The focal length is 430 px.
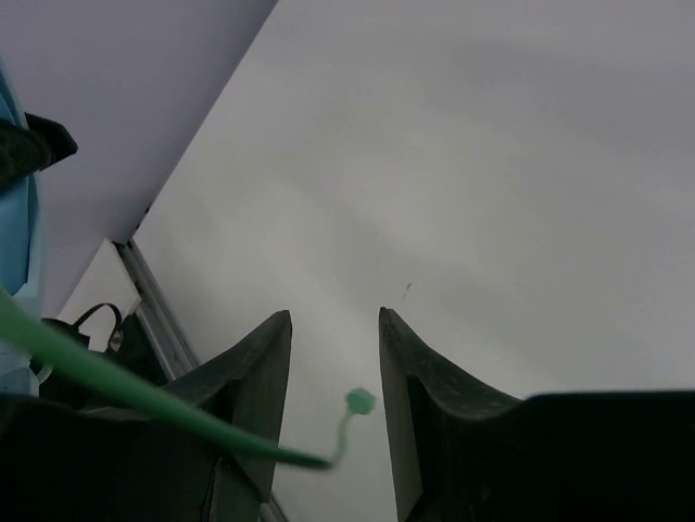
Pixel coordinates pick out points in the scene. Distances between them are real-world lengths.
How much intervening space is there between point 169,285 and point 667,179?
1.577 feet

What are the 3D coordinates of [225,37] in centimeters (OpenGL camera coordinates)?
(-17.8, 32.5, -61.0)

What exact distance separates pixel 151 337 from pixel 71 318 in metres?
0.24

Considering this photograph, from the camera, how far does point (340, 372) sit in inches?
12.61

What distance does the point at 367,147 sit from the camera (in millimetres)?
377

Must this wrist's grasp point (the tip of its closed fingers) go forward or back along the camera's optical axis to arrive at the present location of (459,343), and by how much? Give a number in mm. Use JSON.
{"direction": "forward", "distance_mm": 122}

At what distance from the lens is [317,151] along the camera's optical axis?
1.369 feet

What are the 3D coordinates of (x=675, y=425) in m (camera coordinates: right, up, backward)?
(0.024, -0.012, -0.031)

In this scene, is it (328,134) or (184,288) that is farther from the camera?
(184,288)

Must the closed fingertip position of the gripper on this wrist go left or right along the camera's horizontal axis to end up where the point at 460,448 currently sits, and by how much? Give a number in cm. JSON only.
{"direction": "right", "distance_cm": 1.7}

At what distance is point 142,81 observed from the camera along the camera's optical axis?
58.1cm

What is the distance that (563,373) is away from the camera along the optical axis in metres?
0.23

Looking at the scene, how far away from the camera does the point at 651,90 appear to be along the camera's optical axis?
0.25m

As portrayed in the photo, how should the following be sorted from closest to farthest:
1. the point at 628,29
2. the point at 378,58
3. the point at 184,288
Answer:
the point at 628,29 < the point at 378,58 < the point at 184,288

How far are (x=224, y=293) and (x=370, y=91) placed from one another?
244 millimetres

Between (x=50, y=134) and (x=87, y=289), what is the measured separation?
0.55 metres

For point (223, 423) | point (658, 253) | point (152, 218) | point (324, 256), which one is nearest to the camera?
point (223, 423)

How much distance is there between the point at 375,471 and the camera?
27.9 cm

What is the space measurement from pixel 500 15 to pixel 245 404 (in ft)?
1.18

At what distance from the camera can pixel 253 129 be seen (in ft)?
1.64

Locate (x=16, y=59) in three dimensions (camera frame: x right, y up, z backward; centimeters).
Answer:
(-39.1, 24.0, -49.9)

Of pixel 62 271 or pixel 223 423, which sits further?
pixel 62 271

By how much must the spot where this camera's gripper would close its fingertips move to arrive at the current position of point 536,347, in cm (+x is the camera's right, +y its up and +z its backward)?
(11.2, -2.8, -9.3)

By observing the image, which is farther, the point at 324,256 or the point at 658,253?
the point at 324,256

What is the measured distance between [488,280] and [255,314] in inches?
8.61

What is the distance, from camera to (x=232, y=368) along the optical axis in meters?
0.09

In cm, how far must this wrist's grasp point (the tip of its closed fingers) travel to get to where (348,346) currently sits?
18.0
